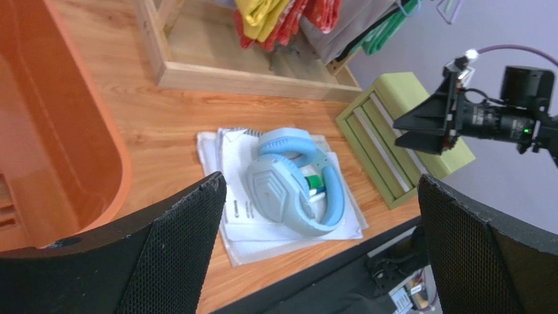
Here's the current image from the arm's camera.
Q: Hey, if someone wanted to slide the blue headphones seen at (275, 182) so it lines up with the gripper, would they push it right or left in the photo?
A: Right
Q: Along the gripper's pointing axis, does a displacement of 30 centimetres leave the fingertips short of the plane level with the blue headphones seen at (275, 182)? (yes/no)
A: No
